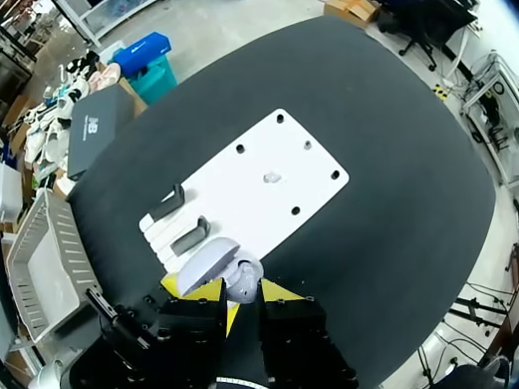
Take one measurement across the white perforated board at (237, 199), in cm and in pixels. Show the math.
Real size ~ 15.9 cm
Endpoints: (207, 163), (277, 245)
Size in the image = sqrt((277 - 207)**2 + (245 - 163)**2) = 108 px
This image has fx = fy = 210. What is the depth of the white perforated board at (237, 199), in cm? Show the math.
Depth = focal length * real size / size in the image = 210 * 15.9 / 108 = 30.9 cm
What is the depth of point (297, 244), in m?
0.28
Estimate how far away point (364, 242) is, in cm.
27.2
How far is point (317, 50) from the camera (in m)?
0.34
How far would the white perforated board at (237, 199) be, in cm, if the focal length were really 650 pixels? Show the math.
Depth = focal length * real size / size in the image = 650 * 15.9 / 108 = 95.7 cm
